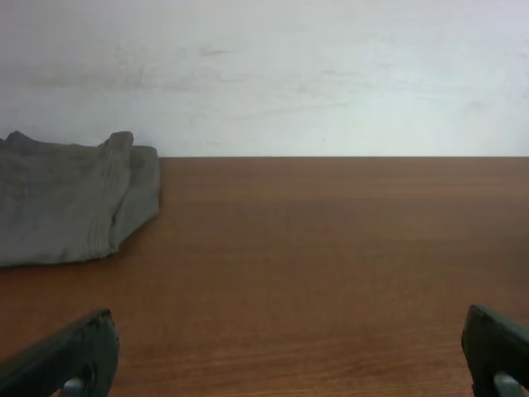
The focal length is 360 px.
In the pointing direction, the distance still to close between the jaws and the grey cloth at pixel (45, 203) is 30.0cm.
To center on the grey cloth at pixel (45, 203), the arm must translate left.
